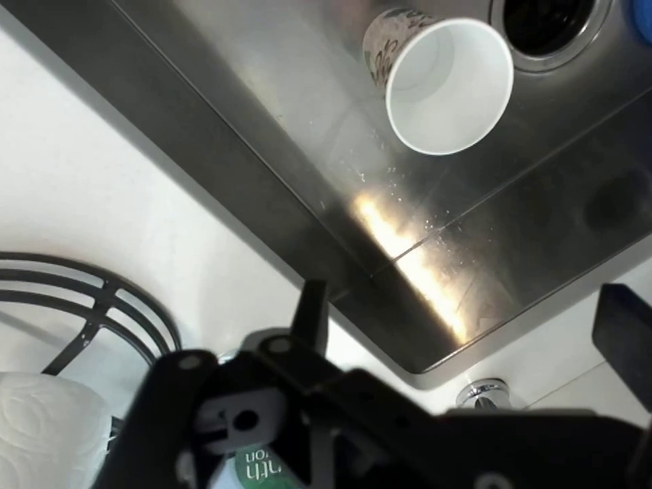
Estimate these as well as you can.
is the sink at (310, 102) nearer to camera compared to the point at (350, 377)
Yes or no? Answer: no
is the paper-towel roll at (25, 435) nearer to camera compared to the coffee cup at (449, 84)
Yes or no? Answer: yes
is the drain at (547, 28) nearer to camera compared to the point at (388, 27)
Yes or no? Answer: no
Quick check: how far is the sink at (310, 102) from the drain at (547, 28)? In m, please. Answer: 0.222 m
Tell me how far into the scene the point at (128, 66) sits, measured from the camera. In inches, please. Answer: 15.0 in
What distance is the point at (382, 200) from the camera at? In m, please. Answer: 0.494 m
